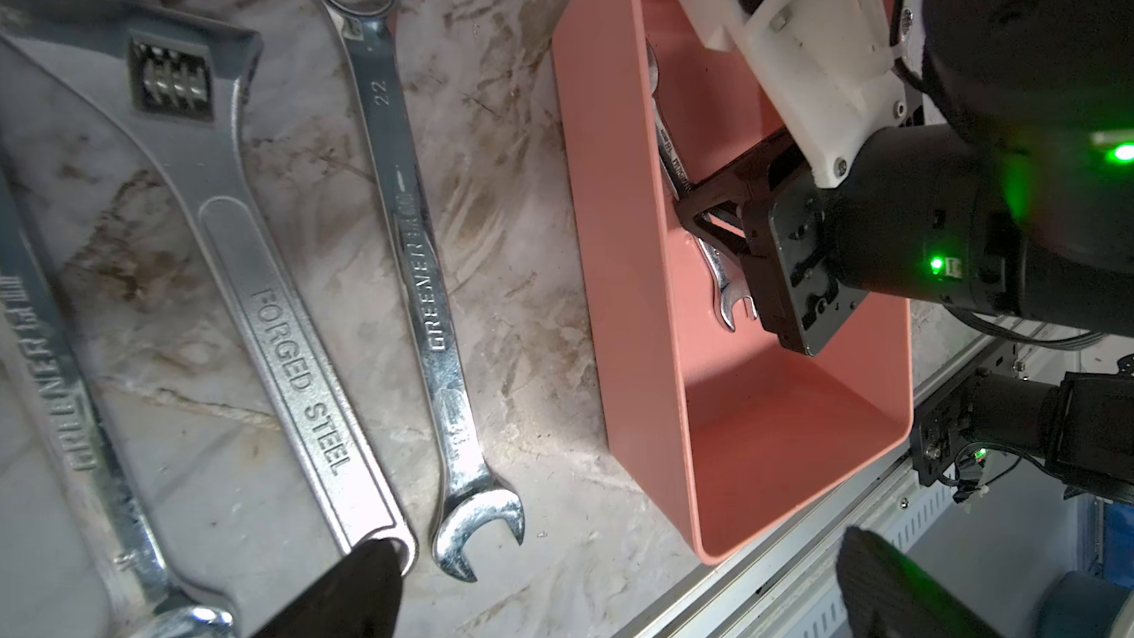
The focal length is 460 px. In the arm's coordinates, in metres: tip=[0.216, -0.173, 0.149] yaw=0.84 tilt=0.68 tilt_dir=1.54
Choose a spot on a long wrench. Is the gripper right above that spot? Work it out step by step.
Long wrench: pixel (479, 501)
Spot straight below the gripper: (465, 401)
Gap right in the picture ≈ 0.005 m
Gap up in the picture ≈ -0.045 m
Picture right, in the arm's axes = (cos(yaw), sin(yaw)) = (cos(0.84), sin(0.84)) = (0.667, 0.745)
Picture up, in the arm's axes = (-sin(yaw), cos(yaw)) = (-0.745, 0.667)
Move = gap right × picture right + gap up × picture up = 0.005 × (0.667, 0.745) + (-0.045) × (-0.745, 0.667) = (0.037, -0.026) m
Goal = tip + move = (0.216, -0.173) + (0.037, -0.026) = (0.253, -0.199) m
Length of the move = √(0.037² + (-0.026)²) = 0.045 m
Lined up (within 0.02 m)? 0.045 ≥ 0.02, so no
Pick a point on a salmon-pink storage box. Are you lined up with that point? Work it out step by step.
Salmon-pink storage box: pixel (744, 424)
Spot straight below the gripper: (465, 401)
Gap right in the picture ≈ 0.159 m
Gap up in the picture ≈ -0.032 m
Picture right, in the arm's axes = (cos(yaw), sin(yaw)) = (cos(0.84), sin(0.84)) = (0.667, 0.745)
Picture up, in the arm's axes = (-sin(yaw), cos(yaw)) = (-0.745, 0.667)
Move = gap right × picture right + gap up × picture up = 0.159 × (0.667, 0.745) + (-0.032) × (-0.745, 0.667) = (0.130, 0.097) m
Goal = tip + move = (0.216, -0.173) + (0.130, 0.097) = (0.346, -0.076) m
Length of the move = √(0.130² + 0.097²) = 0.162 m
Lined up (within 0.02 m)? 0.162 ≥ 0.02, so no
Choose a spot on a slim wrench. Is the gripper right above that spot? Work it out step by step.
Slim wrench: pixel (164, 613)
Spot straight below the gripper: (465, 401)
Gap right in the picture ≈ -0.104 m
Gap up in the picture ≈ -0.058 m
Picture right, in the arm's axes = (cos(yaw), sin(yaw)) = (cos(0.84), sin(0.84)) = (0.667, 0.745)
Picture up, in the arm's axes = (-sin(yaw), cos(yaw)) = (-0.745, 0.667)
Move = gap right × picture right + gap up × picture up = -0.104 × (0.667, 0.745) + (-0.058) × (-0.745, 0.667) = (-0.026, -0.116) m
Goal = tip + move = (0.216, -0.173) + (-0.026, -0.116) = (0.190, -0.289) m
Length of the move = √((-0.026)² + (-0.116)²) = 0.119 m
Lined up (within 0.02 m)? 0.119 ≥ 0.02, so no
